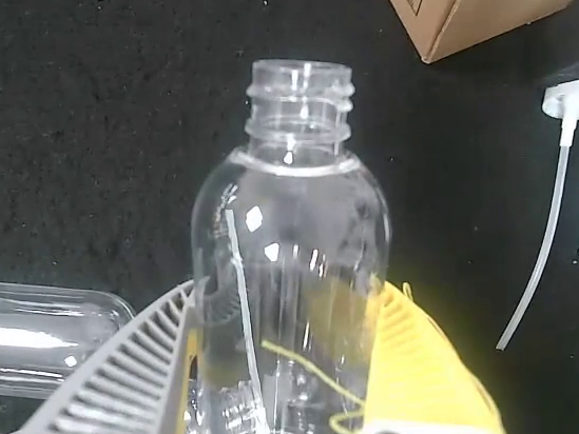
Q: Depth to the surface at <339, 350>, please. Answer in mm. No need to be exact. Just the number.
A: 105
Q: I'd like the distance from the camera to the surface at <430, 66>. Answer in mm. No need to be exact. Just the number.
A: 239
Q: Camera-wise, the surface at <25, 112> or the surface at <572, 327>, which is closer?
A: surface at <572, 327>
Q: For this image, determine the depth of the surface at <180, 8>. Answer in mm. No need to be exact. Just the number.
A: 267
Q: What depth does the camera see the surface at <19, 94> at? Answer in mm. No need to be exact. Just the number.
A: 258
